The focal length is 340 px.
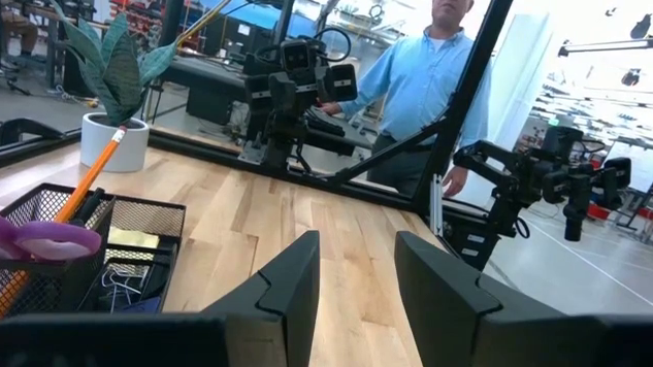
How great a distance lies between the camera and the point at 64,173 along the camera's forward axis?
0.475 meters

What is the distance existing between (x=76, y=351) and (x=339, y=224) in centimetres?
57.6

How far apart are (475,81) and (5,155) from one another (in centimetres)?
80.3

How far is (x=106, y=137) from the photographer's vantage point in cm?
51.0

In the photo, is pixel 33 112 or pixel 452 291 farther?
pixel 33 112

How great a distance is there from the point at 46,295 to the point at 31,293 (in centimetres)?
1.0

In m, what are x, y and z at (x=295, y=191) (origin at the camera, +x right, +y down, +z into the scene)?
(-0.063, 0.016, 0.681)

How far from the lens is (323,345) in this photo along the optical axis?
330 millimetres

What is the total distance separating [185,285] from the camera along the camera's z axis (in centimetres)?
34.9

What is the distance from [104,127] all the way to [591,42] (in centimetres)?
447.9

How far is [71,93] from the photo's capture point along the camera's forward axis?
3180 mm

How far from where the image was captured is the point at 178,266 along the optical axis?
37.2 centimetres

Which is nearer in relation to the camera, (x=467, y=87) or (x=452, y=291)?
(x=452, y=291)

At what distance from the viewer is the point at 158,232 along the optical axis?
0.409 m

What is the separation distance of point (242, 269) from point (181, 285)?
7.6cm

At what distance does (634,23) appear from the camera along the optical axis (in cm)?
327.8

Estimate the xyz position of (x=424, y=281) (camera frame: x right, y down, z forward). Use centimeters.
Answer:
(2.4, 2.4, 8.2)

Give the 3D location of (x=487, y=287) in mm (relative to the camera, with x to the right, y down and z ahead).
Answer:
(33, 21, 68)

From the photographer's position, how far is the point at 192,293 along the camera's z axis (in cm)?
34.0

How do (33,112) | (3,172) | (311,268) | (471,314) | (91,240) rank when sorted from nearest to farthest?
1. (471,314)
2. (311,268)
3. (91,240)
4. (3,172)
5. (33,112)

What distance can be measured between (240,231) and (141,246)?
13.6cm

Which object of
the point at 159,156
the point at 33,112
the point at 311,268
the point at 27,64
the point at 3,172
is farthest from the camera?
the point at 27,64

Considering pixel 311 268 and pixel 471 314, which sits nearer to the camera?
pixel 471 314
